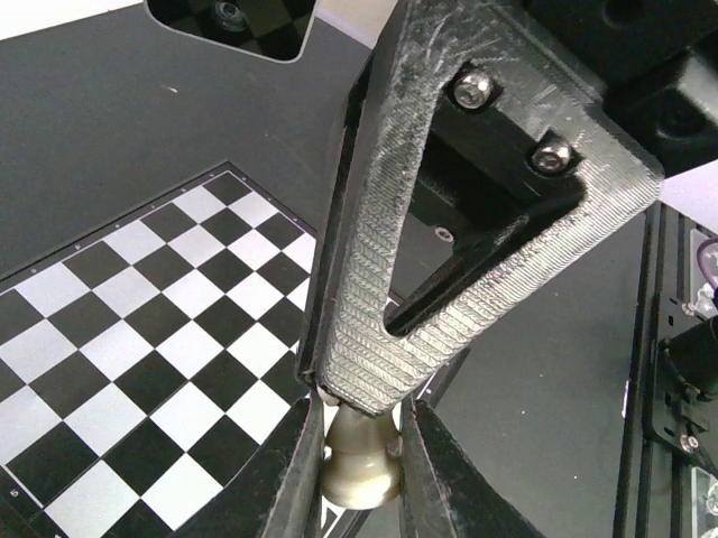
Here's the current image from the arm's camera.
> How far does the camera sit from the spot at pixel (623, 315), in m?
0.47 m from the camera.
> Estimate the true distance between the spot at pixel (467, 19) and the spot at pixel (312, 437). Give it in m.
Roughly 0.08 m in a straight line.
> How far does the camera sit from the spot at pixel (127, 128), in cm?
About 42 cm.
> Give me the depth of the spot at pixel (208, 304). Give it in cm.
About 32 cm from the camera.
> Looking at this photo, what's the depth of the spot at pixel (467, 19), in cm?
Its depth is about 8 cm.
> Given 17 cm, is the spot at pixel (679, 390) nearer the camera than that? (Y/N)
N.
